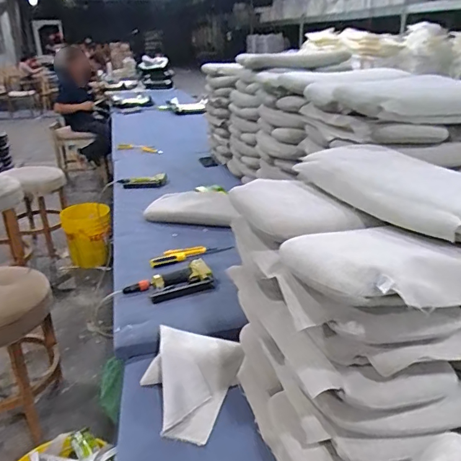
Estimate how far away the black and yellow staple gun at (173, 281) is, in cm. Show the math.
Edge pixels: (124, 294), (212, 271)
Actual span ≈ 26.3 cm
Span in the image = √((212 - 124)² + (294 - 271)²) = 91 px
Focal length ≈ 420 px
Distance = focal length × actual span / span in the image = 420 × 26.3 / 91 = 121.4 cm
